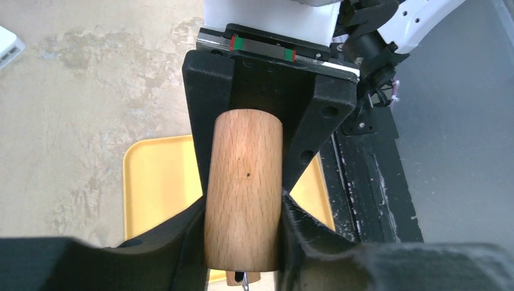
toward the wooden roller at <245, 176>, the camera-relative depth direction for the yellow tray at <161, 178>: closer
In the photo, the wooden roller appears, relative to the yellow tray at <161, 178>, more to the right.
